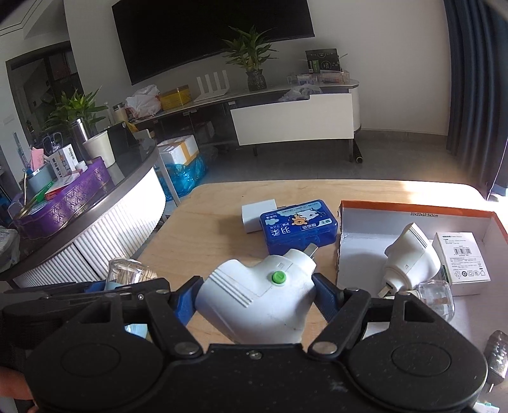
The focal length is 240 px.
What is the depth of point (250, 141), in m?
1.170
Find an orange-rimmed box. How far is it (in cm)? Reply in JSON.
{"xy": [412, 216], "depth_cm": 23.8}
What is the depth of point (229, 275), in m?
0.107
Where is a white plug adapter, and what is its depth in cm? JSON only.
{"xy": [257, 301], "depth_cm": 10.0}
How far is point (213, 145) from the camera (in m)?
1.531
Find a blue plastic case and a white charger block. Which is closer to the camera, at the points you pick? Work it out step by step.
Blue plastic case: pixel (298, 225), depth ≈ 27.6 cm
White charger block: pixel (254, 214), depth ≈ 32.0 cm
Comparison: 27.6 < 32.0
Closer to the camera: blue plastic case
